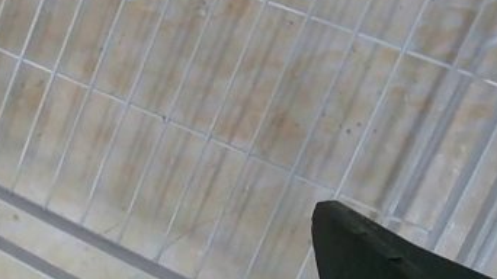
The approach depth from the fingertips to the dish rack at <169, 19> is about 0.219 m.
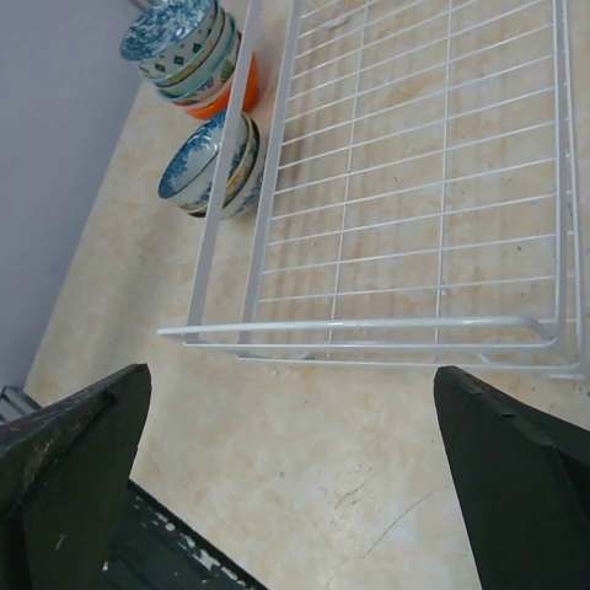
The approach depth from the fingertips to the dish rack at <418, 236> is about 0.213 m.
